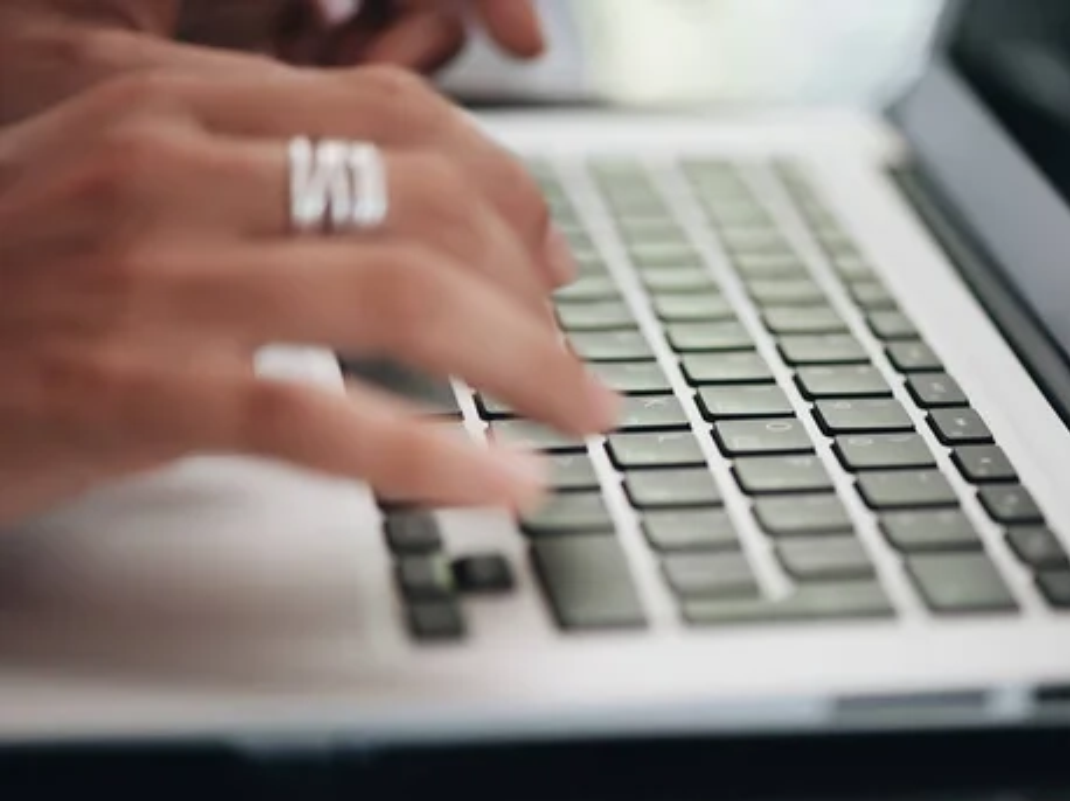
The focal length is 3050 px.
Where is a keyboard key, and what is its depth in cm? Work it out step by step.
Pixel: (797, 606)
Edge pixels: (683, 613), (888, 598)
Size in pixels = sqrt((888 - 683)^2 + (613 - 598)^2) = 206 px
Physical size ≈ 3.4 cm
Depth = focal length * physical size / size in pixels = 3050 * 3.4 / 206 = 50.3 cm
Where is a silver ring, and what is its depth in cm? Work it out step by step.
Pixel: (337, 185)
Edge pixels: (288, 164), (388, 209)
Size in pixels = sqrt((388 - 288)^2 + (209 - 164)^2) = 110 px
Physical size ≈ 1.8 cm
Depth = focal length * physical size / size in pixels = 3050 * 1.8 / 110 = 49.9 cm
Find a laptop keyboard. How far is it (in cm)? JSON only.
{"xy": [755, 428], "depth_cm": 56.5}
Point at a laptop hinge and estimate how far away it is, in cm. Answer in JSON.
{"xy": [1064, 384], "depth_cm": 60.0}
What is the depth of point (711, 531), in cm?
52.2
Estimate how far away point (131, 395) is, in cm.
48.0
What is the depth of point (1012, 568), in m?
0.523
